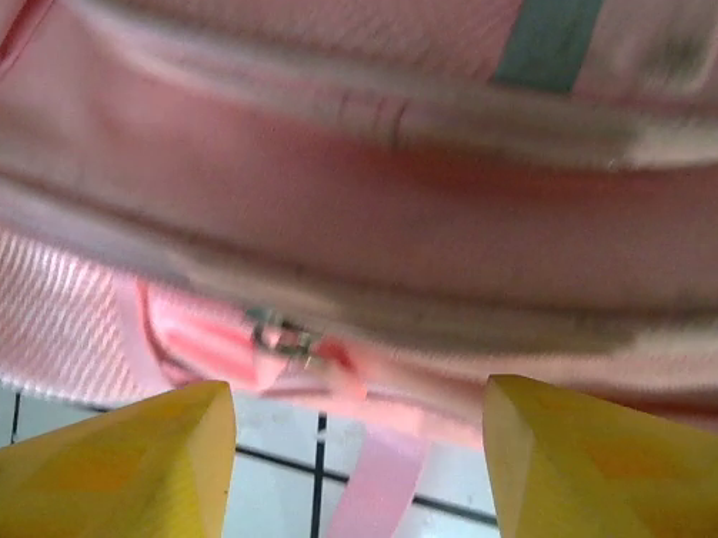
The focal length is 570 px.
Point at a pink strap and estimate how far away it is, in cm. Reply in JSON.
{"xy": [377, 498], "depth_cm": 21.9}
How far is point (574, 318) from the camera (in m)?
0.083
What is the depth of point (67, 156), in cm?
10.2
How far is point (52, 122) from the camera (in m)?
0.106
